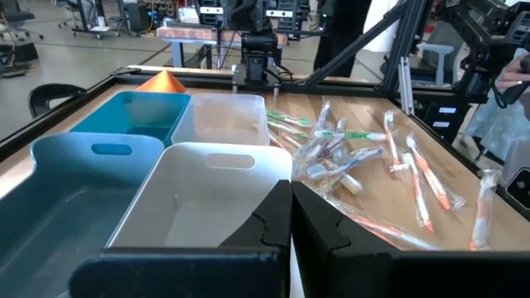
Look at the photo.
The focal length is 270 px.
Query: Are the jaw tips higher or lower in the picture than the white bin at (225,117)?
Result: lower
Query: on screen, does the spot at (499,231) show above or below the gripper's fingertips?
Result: below
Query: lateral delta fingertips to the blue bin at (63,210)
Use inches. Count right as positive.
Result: -9.6
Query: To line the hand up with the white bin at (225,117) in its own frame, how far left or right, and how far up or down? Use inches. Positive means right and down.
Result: [-3.5, 2.3]
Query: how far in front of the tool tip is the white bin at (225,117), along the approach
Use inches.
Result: 16.1
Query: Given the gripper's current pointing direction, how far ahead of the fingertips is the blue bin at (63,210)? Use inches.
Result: 6.6
